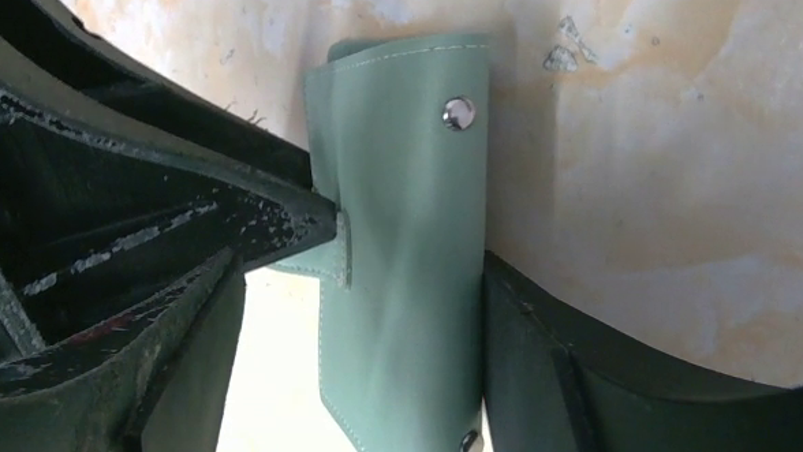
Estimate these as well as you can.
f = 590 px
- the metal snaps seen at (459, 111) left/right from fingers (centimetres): right: 2.1
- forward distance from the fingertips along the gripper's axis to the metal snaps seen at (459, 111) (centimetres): 0.6
